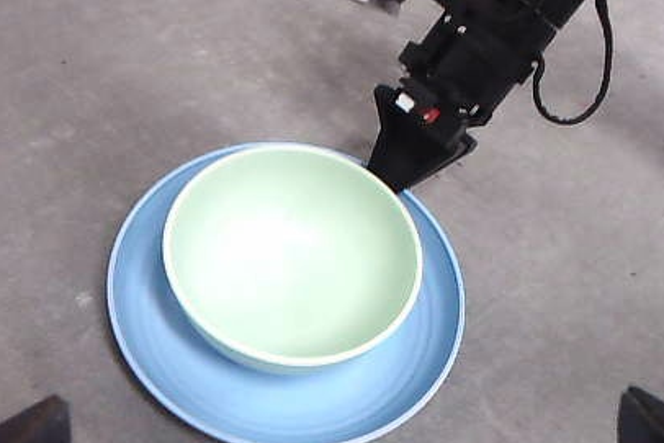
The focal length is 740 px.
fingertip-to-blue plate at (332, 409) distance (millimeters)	288
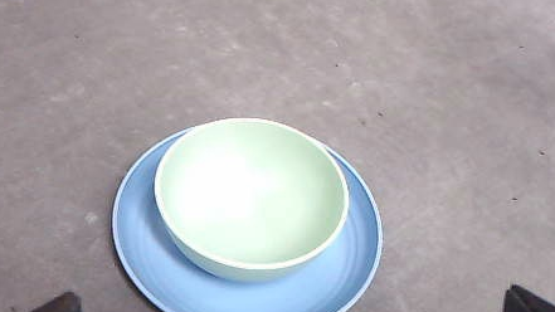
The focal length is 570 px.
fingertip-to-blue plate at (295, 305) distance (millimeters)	292
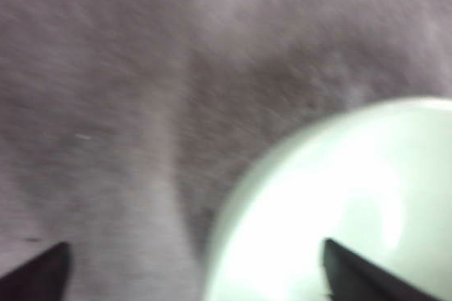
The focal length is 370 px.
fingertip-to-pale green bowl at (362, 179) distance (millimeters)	90
